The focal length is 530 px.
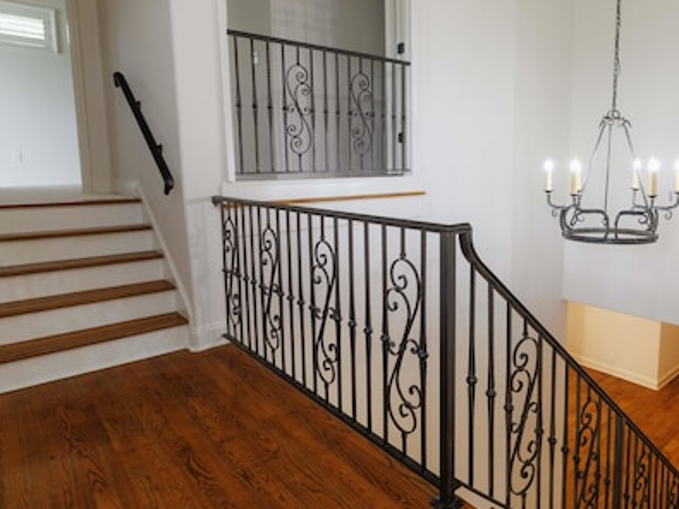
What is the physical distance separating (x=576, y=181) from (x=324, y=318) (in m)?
1.41

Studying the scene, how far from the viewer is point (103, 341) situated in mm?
3286

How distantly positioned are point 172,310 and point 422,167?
7.12 ft

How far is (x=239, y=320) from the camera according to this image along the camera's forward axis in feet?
11.6

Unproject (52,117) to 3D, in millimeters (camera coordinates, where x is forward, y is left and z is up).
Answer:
(7702, 3695, 1785)

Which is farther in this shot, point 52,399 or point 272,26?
point 272,26

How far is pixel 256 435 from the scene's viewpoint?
2.39 meters

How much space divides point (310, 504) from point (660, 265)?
4.07 metres

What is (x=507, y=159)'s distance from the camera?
4642 mm

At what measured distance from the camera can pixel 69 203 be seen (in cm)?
402

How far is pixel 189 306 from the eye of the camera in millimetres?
3535

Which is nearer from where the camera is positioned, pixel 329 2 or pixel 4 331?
pixel 4 331

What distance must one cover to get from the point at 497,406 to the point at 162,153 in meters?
3.40

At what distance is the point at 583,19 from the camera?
4.93 m

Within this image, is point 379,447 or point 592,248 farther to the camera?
point 592,248

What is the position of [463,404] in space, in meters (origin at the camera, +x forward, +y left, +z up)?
(4.50, -1.09, -1.31)

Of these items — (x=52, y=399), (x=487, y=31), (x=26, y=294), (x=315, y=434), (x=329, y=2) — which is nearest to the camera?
(x=315, y=434)

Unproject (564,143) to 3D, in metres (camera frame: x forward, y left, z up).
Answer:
(5.13, -2.28, 1.12)

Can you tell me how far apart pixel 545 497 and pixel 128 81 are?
5.39 m

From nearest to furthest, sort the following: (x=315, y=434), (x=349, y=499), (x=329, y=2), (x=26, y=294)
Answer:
(x=349, y=499)
(x=315, y=434)
(x=26, y=294)
(x=329, y=2)

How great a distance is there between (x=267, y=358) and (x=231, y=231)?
82 cm

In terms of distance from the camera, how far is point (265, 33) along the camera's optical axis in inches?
196

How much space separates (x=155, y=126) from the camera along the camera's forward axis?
3.79 meters
